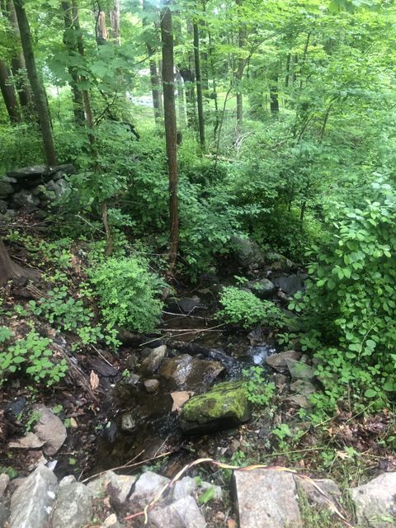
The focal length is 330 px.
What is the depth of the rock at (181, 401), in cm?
435.9
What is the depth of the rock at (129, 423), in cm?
403.1
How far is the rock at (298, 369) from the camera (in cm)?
420.3
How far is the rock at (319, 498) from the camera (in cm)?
263.1
